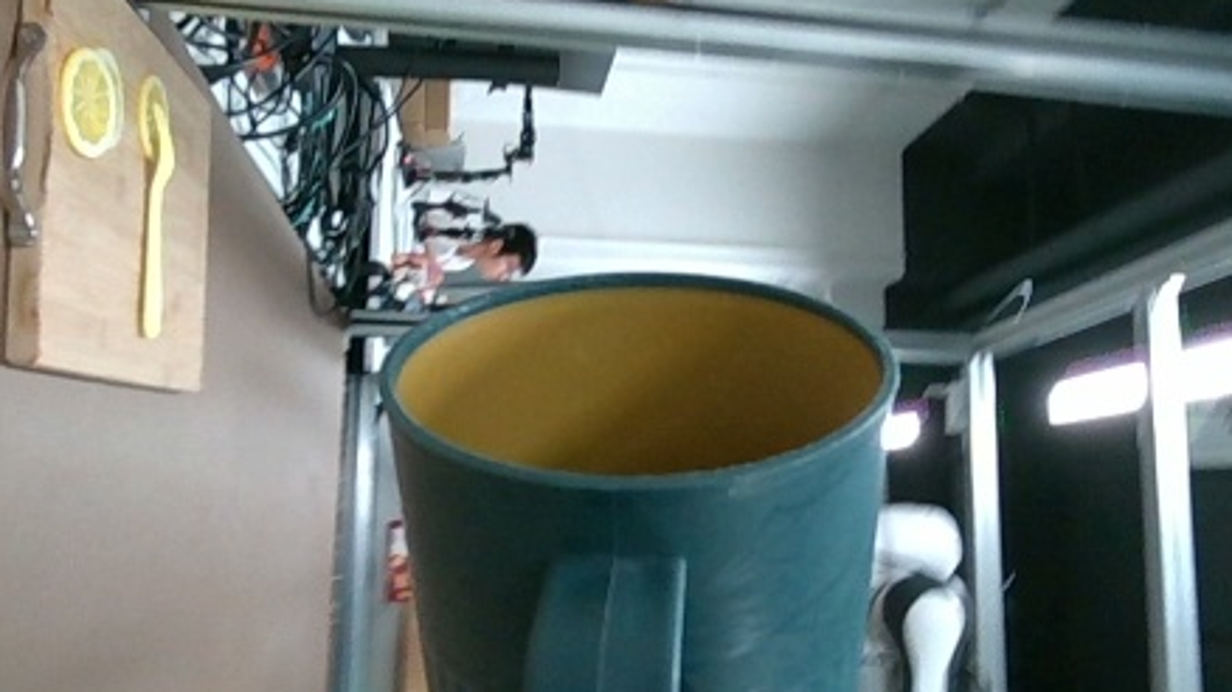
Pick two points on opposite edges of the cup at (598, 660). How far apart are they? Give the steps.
Actual span ≈ 6.2 cm
Opposite edges: (431, 687), (865, 619)
Apparent span = sqrt((865 - 431)^2 + (687 - 619)^2) = 439 px
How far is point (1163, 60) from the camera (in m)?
0.840
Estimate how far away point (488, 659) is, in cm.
14.1
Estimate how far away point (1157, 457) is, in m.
1.448
